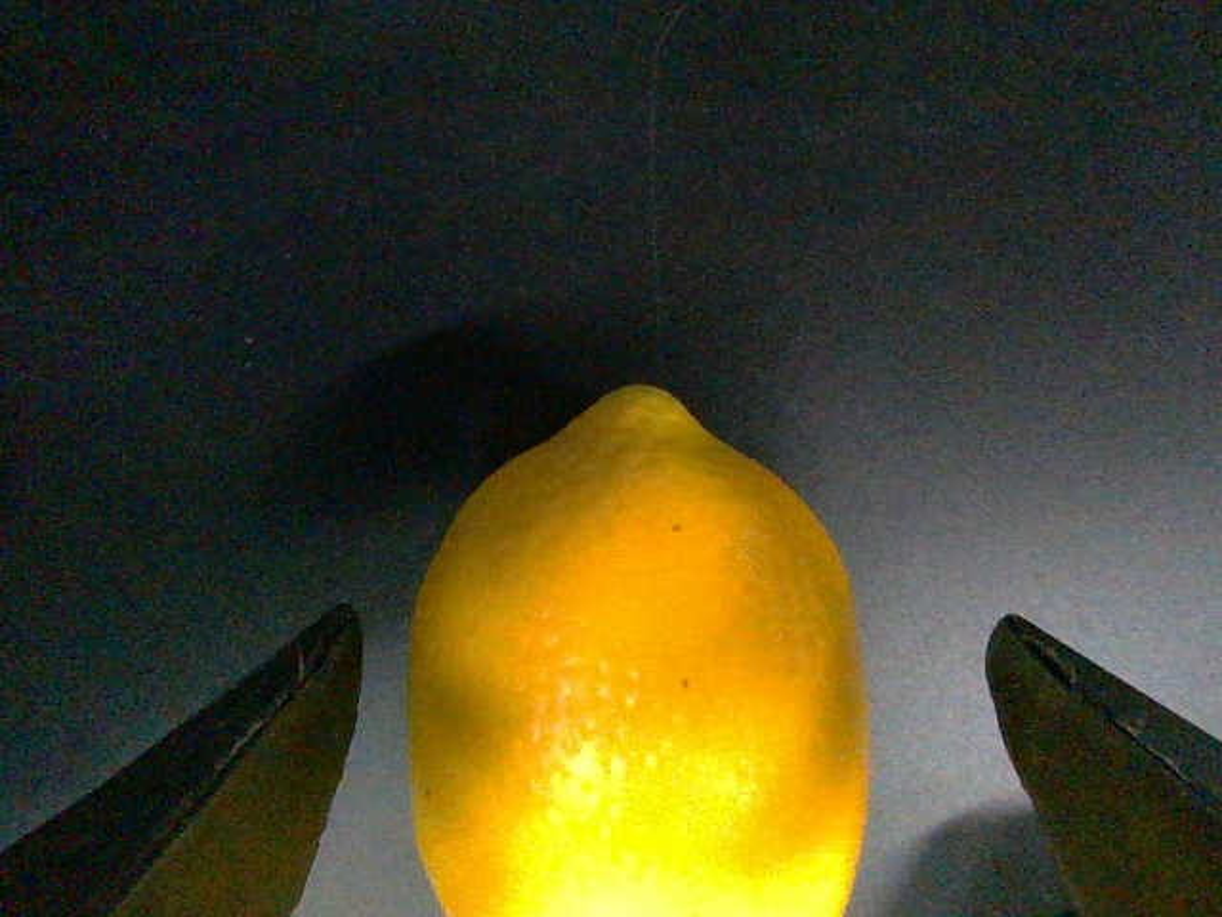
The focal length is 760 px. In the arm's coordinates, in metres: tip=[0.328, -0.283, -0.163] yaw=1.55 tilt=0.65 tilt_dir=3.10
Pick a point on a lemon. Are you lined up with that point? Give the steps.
Lemon: pixel (642, 671)
Spot straight below the gripper: (671, 638)
Error right in the picture ≈ -0.005 m
Error up in the picture ≈ -0.002 m
Picture right, in the arm's axes = (cos(yaw), sin(yaw)) = (cos(1.55), sin(1.55)) = (0.021, 1.000)
Picture up, in the arm's axes = (-sin(yaw), cos(yaw)) = (-1.000, 0.021)
Move = error right × picture right + error up × picture up = -0.005 × (0.021, 1.000) + (-0.002) × (-1.000, 0.021) = (0.002, -0.005) m
New position = tip + move = (0.328, -0.283) + (0.002, -0.005) = (0.330, -0.288) m
Distance to move = √(0.002² + (-0.005)²) = 0.005 m
Lined up (within 0.02 m)? 0.005 < 0.02, so yes
